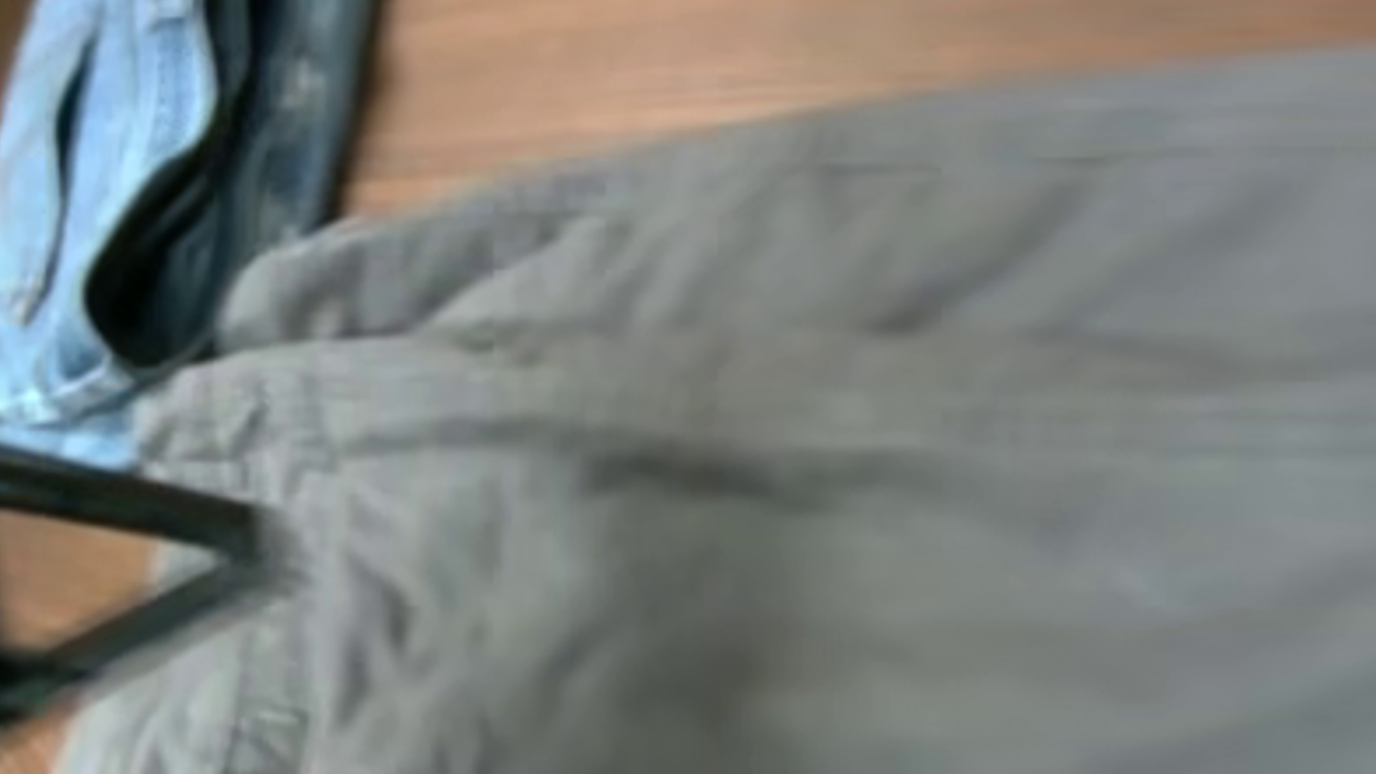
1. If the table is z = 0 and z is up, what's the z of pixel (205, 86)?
Its height is 54 mm.
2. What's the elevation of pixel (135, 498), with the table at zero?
It's 136 mm up.
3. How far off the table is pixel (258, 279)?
It's 23 mm up.
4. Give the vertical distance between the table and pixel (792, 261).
It's 0 mm up.
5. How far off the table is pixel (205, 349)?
Its height is 21 mm.
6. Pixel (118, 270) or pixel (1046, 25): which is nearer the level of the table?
It's pixel (1046, 25).
